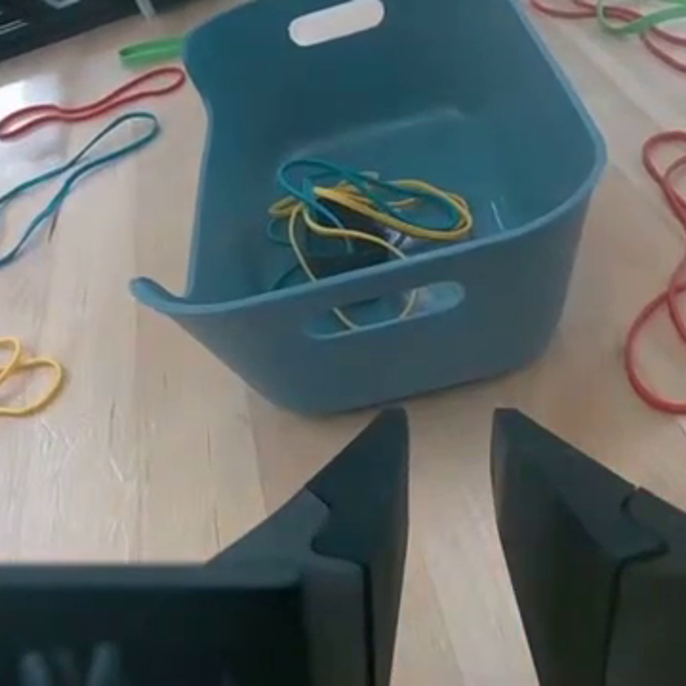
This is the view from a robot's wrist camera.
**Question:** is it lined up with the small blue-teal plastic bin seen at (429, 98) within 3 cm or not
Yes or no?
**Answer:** no

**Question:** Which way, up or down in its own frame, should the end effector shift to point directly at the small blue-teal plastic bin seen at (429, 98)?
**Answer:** up

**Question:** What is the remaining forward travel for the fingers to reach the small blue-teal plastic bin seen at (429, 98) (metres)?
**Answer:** approx. 0.255 m

